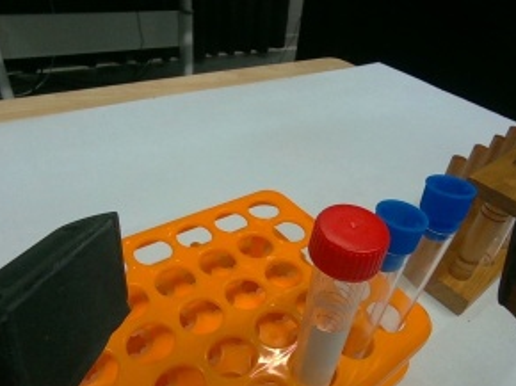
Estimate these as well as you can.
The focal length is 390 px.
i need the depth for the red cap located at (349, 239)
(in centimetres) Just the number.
10
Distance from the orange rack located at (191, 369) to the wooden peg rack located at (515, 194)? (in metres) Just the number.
0.18
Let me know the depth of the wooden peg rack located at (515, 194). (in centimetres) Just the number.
20
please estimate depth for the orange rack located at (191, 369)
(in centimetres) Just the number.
14
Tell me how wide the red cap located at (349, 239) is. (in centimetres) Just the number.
2
